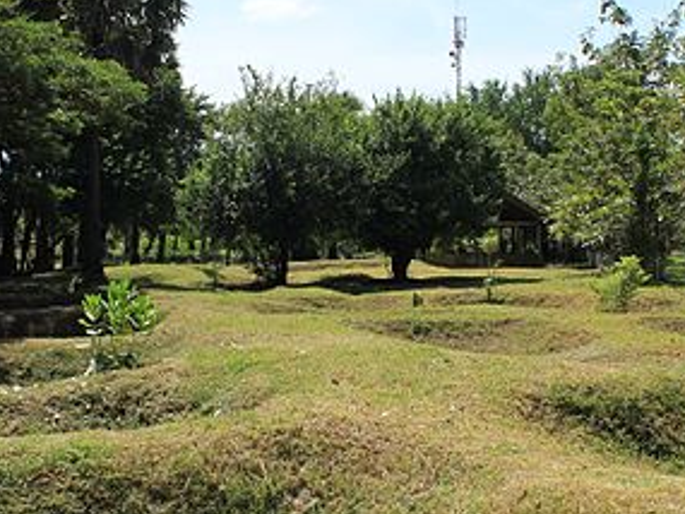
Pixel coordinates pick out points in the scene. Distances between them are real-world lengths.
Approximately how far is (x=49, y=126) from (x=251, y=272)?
15.6 metres

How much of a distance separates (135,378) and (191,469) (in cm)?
412

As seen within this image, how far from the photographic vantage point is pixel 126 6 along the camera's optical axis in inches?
1242

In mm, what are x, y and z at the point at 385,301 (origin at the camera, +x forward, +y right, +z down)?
(26940, 1140, 1157)

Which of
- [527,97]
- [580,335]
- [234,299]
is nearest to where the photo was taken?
[580,335]

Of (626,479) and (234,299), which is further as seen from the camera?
(234,299)

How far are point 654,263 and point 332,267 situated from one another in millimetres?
15397

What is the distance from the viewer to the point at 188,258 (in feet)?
208

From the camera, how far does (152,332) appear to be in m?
17.5

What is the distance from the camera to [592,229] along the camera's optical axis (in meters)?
34.6

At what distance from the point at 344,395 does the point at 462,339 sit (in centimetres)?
861

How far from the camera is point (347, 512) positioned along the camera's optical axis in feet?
27.7

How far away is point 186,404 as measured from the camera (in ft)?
39.8

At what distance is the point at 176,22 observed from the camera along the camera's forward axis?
110ft

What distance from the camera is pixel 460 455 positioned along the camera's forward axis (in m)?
9.07

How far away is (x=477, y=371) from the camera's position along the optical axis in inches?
504

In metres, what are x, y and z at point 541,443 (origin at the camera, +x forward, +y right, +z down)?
(10.22, 1.99, 1.86)

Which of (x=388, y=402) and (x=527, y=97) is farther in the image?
(x=527, y=97)

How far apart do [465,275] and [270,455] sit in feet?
111

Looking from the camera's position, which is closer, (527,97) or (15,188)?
(15,188)

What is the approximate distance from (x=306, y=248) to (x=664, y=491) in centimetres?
2996

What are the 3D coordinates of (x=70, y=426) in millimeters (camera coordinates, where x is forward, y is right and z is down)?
(11750, -3006, 1887)

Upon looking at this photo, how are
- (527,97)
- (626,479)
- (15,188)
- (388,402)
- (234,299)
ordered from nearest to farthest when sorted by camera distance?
(626,479) → (388,402) → (234,299) → (15,188) → (527,97)
